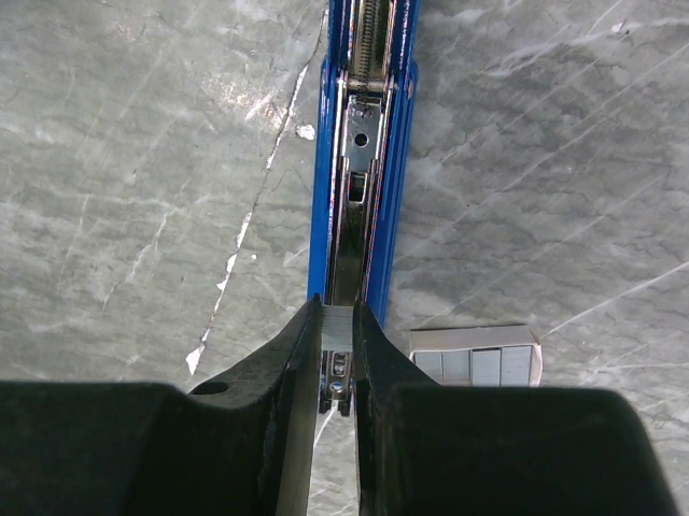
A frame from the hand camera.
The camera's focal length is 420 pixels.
### distance camera the spot at pixel column 594, row 354
19.8 cm

### what's the real distance the spot at pixel column 128, row 77 to the spot at pixel column 306, row 44
6.6 cm

### What's the camera depth reading for the dark blue stapler at column 363, row 161?
13.2 cm

### Quick one: depth of the small staple box?
19.1 cm

